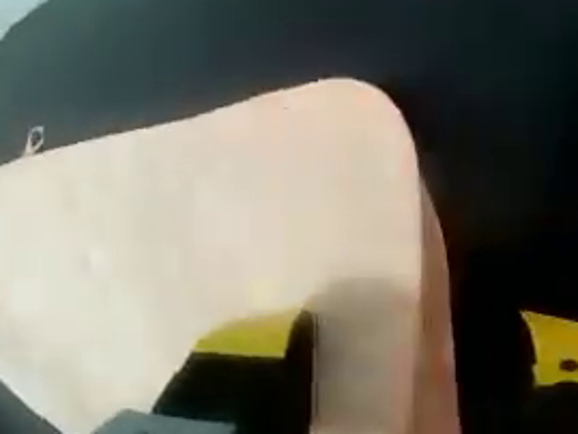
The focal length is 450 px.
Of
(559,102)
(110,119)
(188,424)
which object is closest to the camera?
(188,424)

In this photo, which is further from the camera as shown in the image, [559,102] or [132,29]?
[132,29]

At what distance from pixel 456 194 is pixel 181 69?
0.183 metres

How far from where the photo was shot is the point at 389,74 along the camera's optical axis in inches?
6.48

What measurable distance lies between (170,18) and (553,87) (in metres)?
0.260

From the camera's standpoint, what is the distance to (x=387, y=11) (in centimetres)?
17.8

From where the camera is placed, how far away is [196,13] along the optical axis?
274mm

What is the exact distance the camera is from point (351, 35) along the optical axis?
0.185 meters

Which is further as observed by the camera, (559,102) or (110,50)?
(110,50)

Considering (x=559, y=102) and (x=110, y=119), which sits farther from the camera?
(x=110, y=119)

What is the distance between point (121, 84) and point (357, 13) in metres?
0.183

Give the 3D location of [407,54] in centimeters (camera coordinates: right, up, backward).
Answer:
(4.5, 6.3, -16.4)

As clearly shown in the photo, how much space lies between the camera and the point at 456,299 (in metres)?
0.117

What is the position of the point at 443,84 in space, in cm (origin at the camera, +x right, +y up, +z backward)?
(5.5, 4.7, -15.0)

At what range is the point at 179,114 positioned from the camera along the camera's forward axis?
233 mm

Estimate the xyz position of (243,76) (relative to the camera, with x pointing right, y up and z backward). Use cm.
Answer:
(-2.4, 6.7, -21.5)

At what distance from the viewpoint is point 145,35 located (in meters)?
0.305

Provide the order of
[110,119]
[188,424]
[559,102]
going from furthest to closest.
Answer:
[110,119] > [559,102] > [188,424]

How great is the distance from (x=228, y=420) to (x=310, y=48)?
0.166 metres

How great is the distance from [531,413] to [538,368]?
1.4 centimetres

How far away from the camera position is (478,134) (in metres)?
0.136

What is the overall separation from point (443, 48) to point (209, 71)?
0.130 metres

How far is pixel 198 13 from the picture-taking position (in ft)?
0.893
